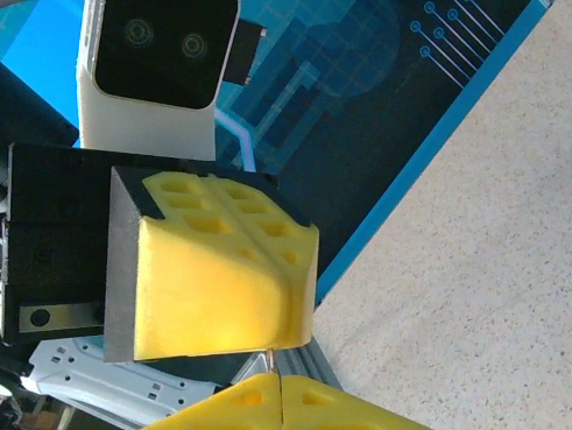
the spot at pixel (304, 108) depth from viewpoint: 75.3 cm
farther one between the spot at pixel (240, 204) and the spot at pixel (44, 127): The spot at pixel (44, 127)
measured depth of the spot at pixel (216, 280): 9.8 cm
